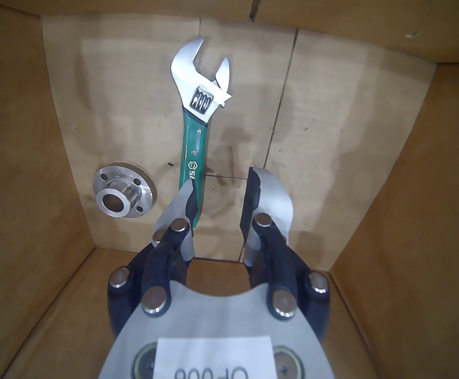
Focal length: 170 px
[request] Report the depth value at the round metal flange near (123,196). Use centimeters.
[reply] Maybe 14.3 centimeters.
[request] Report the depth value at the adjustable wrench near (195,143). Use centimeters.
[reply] Maybe 13.3 centimeters.
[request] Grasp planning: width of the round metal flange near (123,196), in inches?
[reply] I'd put it at 2.4 inches.
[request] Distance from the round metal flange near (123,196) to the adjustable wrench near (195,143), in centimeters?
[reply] Straight line: 7.6 centimeters.
